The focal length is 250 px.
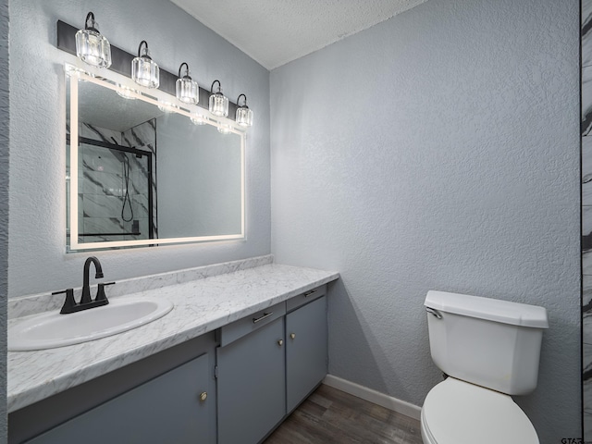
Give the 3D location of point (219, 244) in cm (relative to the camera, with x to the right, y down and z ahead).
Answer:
(-55, 16, 179)

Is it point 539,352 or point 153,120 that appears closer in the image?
point 539,352

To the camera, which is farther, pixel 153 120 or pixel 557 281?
pixel 153 120

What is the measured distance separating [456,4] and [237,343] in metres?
2.13

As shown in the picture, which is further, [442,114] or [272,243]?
[272,243]

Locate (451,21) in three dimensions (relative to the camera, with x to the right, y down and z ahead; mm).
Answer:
(882, -1133, 1414)

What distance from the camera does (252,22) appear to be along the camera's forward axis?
1.67 meters

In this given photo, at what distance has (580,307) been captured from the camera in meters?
1.13

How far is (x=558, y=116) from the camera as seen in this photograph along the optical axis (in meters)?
1.17

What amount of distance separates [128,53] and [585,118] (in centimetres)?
220

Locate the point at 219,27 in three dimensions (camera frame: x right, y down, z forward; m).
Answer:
(-0.52, -1.33, 1.71)

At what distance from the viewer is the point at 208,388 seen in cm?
101

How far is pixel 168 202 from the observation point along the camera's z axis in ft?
4.94

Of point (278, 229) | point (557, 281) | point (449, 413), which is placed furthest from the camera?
point (278, 229)

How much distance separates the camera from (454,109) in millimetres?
1408

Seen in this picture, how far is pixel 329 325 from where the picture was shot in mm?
1845

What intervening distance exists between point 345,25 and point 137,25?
126 cm

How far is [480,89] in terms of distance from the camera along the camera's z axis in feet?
4.40

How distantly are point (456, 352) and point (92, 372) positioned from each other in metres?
1.44

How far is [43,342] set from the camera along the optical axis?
2.50ft

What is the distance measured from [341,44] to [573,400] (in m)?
2.37

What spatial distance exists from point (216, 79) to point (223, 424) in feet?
6.57

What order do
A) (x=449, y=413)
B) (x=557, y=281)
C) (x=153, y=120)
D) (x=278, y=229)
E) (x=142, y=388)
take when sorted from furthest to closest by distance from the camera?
1. (x=278, y=229)
2. (x=153, y=120)
3. (x=557, y=281)
4. (x=449, y=413)
5. (x=142, y=388)
